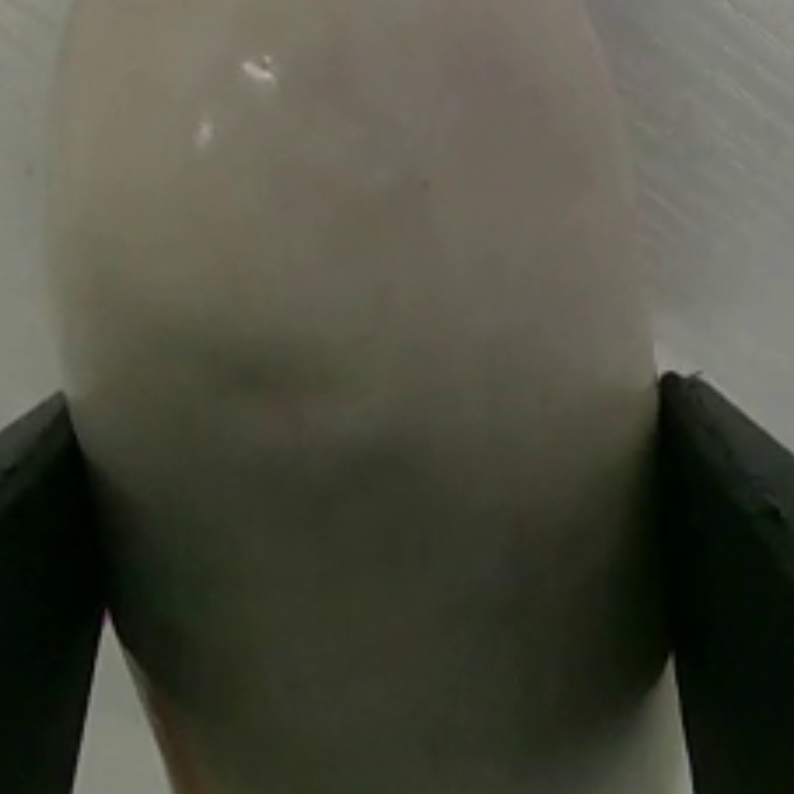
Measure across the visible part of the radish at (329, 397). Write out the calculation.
Real size ~ 5.2 cm
Endpoints: (80, 430), (652, 355)
Size in pixels = sqrt((652 - 80)**2 + (430 - 355)**2) = 577 px
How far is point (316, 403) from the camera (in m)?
0.110
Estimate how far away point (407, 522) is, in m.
0.113
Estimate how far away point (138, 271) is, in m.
0.112
